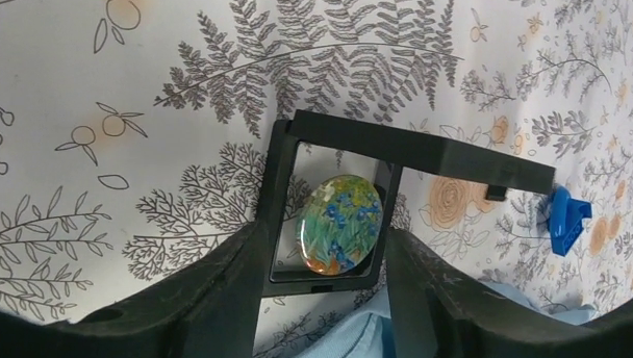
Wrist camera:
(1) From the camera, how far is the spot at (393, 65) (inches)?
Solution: 8.1 in.
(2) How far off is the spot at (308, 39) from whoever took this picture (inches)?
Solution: 6.9 in.
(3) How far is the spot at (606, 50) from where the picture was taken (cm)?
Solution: 34.6 cm.
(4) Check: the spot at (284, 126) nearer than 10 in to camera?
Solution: Yes.
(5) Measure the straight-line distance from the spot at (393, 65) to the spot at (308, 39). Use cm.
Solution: 4.9 cm.
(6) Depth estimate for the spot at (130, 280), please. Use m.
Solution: 0.152 m.
